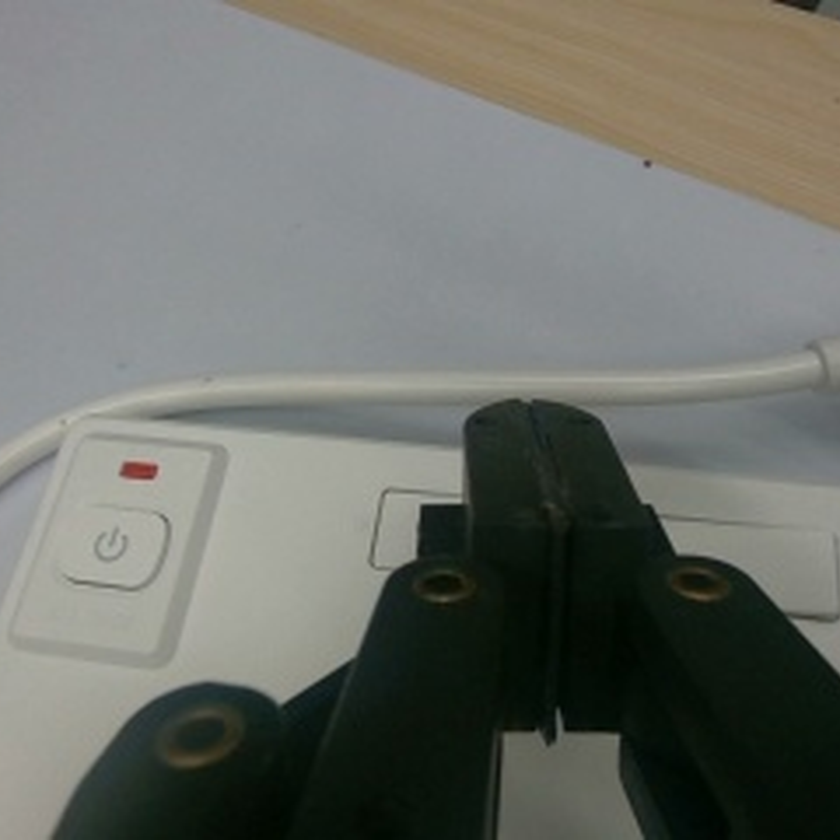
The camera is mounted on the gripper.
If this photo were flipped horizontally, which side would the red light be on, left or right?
right

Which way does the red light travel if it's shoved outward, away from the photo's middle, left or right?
left

